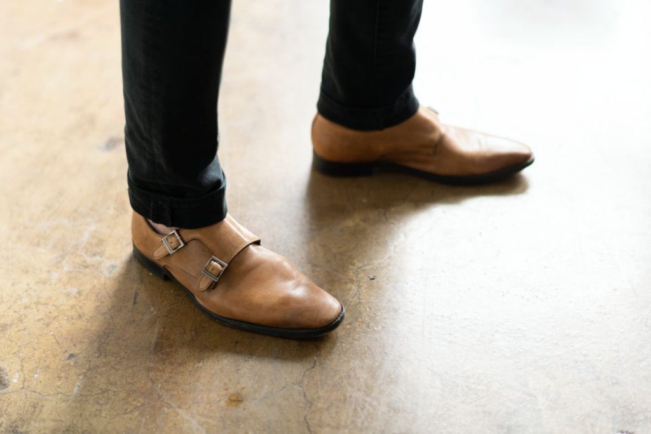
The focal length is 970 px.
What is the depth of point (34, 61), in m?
1.535
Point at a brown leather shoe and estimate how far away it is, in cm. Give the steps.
Location: (417, 152)
Edges: (312, 142), (533, 157)
Apparent size = √((533 − 312)² + (157 − 142)²) = 222 px
Real size ≈ 28.7 cm
Depth = focal length × real size / apparent size = 970 × 28.7 / 222 = 125.4 cm
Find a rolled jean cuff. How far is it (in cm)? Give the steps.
Location: (369, 114)
Edges: (320, 114), (416, 110)
Apparent size = √((416 − 320)² + (114 − 110)²) = 96 px
Real size ≈ 12.3 cm
Depth = focal length × real size / apparent size = 970 × 12.3 / 96 = 124.3 cm
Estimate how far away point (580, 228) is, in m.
1.198
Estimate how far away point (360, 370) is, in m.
1.031
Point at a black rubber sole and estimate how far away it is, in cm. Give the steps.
Location: (407, 170)
Edges: (312, 164), (531, 164)
Apparent size = 531 − 312 = 219 px
Real size ≈ 28.8 cm
Depth = focal length × real size / apparent size = 970 × 28.8 / 219 = 127.6 cm
